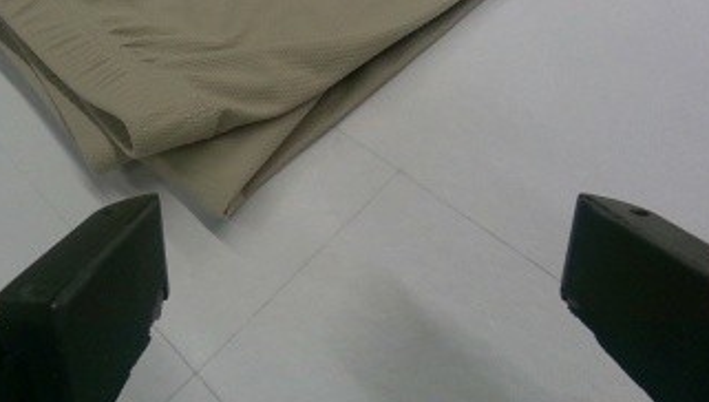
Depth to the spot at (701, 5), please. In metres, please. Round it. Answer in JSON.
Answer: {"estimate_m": 0.21}
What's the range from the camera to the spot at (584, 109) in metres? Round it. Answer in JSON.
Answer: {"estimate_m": 0.18}
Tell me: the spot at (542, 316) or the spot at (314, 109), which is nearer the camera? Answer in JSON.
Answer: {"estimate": "spot at (542, 316)"}
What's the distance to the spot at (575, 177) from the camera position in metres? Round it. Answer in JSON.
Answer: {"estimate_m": 0.17}
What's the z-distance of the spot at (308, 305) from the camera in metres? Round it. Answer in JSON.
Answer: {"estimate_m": 0.15}
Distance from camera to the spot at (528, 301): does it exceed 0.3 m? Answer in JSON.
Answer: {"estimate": false}
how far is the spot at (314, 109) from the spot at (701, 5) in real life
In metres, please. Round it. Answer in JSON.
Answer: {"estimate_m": 0.17}
